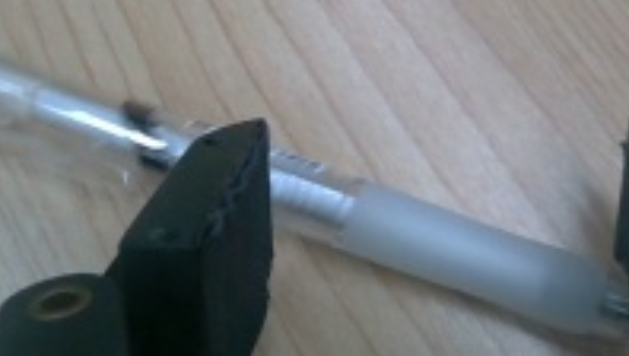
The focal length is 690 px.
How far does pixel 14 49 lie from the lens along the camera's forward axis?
0.451ft

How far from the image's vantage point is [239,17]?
133mm

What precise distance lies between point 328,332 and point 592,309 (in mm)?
40

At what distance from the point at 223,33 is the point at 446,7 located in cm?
4.2

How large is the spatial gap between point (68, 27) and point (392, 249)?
7.9cm

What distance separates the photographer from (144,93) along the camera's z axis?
13.0 centimetres

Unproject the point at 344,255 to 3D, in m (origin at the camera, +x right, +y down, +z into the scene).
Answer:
(0.005, 0.013, 0.114)

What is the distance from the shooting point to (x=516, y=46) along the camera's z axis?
123 millimetres

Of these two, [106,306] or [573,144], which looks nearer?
[106,306]

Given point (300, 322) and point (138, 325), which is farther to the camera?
point (300, 322)

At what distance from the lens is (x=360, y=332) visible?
0.360 ft

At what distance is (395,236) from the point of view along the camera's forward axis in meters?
0.105

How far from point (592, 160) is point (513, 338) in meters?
0.033

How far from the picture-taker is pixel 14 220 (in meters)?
0.125

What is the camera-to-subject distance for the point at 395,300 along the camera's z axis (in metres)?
0.111

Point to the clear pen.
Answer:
[316, 198]

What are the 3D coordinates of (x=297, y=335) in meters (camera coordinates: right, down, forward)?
(-0.002, 0.024, 0.111)
